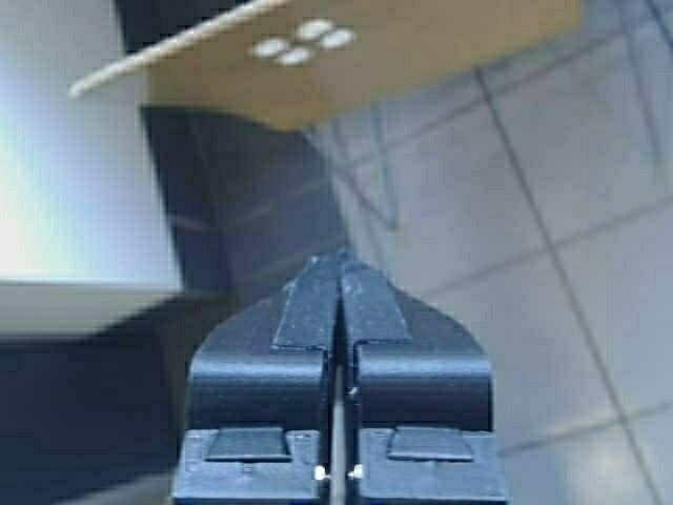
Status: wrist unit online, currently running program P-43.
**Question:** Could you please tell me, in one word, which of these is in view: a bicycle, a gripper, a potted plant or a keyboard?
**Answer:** Gripper

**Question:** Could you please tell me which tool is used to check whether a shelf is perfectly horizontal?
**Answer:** A spirit level

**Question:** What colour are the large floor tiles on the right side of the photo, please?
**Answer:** Light grey

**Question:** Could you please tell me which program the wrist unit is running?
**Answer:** The wrist unit is running program P-43.

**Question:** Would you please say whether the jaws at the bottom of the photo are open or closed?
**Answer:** Closed, or nearly so

**Question:** Give me the depth of the table at <85, 178>. Report lengths in centimetres.
**Answer:** 108.3 centimetres

